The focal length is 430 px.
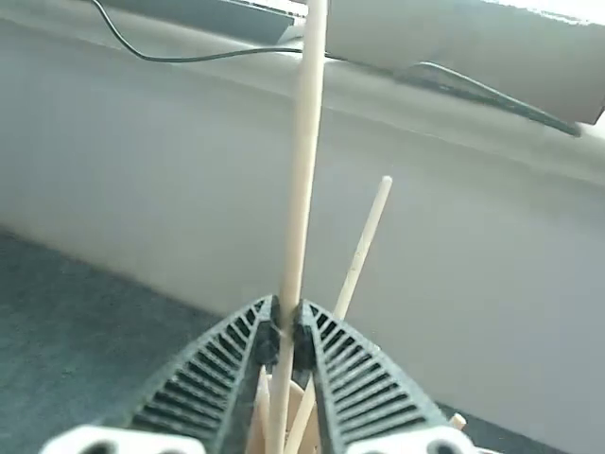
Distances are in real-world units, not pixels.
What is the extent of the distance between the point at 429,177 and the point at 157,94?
0.769ft

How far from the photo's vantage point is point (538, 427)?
0.378 metres

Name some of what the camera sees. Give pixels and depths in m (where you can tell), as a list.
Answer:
- upright chopstick [305, 141]
- pale wall [141, 171]: 0.408 m

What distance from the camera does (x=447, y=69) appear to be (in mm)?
263

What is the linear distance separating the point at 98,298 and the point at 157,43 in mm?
274

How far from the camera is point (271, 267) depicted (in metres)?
0.405

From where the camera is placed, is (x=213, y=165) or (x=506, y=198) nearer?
(x=506, y=198)

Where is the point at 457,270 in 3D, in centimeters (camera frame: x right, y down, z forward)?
(11.5, 3.5, 34.2)

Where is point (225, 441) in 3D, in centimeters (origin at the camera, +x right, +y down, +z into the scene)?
(-1.6, 4.0, 8.0)

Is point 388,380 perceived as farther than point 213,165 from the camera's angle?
No

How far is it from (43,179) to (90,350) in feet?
0.648

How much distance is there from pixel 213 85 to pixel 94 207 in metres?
0.211

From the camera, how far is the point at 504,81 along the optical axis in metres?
0.254

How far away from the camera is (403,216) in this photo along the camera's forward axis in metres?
0.336

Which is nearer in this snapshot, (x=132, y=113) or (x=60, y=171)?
(x=132, y=113)

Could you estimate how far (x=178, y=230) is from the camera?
425mm

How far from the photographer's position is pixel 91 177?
433mm

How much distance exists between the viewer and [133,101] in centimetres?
37.3
